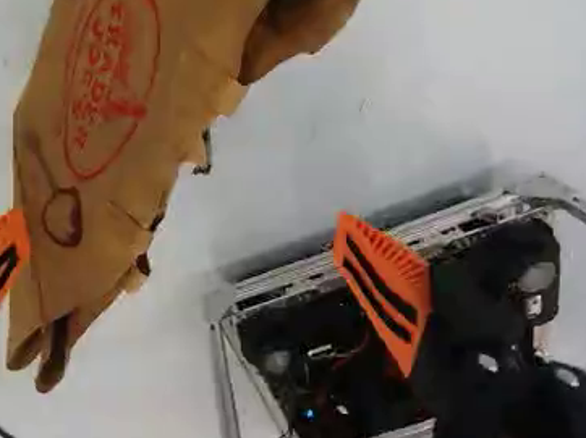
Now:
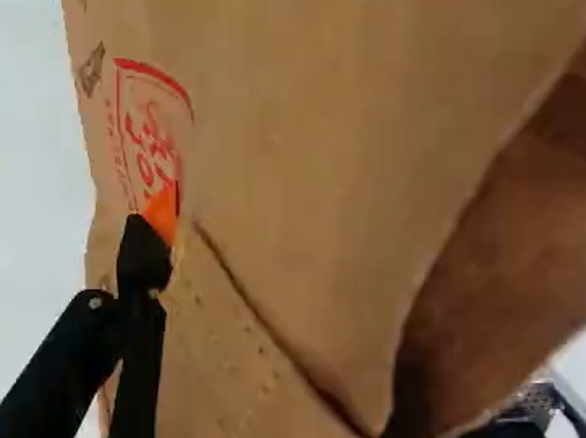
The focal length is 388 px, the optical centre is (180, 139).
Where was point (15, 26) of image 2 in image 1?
out of view
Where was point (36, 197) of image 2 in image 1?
hidden
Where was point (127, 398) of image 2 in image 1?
on the gripper
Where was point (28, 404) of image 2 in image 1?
on the gripper
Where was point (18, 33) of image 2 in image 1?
out of view
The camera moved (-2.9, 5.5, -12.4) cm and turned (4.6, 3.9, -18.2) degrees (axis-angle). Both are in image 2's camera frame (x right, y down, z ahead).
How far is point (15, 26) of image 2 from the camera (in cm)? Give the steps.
Match in image 1: out of view, so can't triangulate
Depth by eye ≈ 62.0 cm
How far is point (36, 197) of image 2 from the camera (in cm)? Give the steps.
Match in image 1: hidden, so can't triangulate
Depth by eye ≈ 73.8 cm
